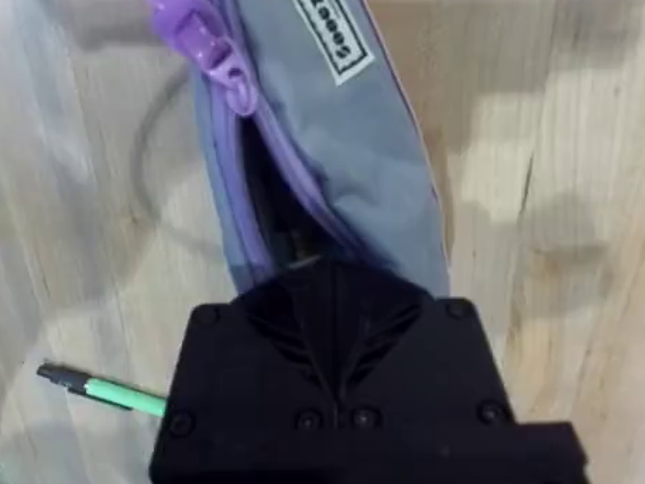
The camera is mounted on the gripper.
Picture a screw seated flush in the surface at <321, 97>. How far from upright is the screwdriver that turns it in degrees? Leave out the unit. 46
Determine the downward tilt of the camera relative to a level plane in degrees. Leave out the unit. 65
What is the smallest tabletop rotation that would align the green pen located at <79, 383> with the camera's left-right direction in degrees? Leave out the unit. 18
